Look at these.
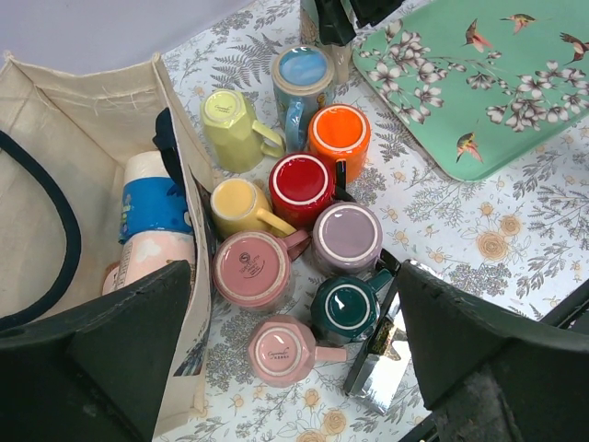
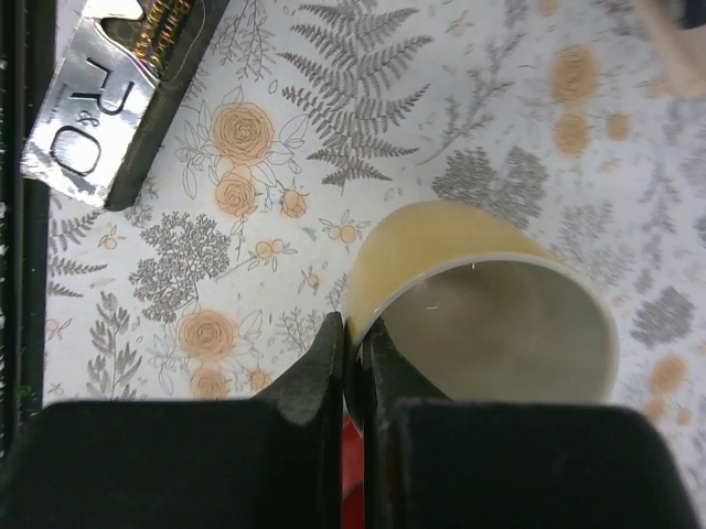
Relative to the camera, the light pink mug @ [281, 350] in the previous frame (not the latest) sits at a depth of 36.7 centimeters.
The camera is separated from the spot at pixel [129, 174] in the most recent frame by 25.6 centimeters.
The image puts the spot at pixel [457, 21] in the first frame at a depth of 61.8 centimeters.
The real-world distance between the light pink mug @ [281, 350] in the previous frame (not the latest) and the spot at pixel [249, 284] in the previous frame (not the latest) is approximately 7.6 centimeters.
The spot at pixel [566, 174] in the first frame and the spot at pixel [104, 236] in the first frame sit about 66.7 centimeters from each other.
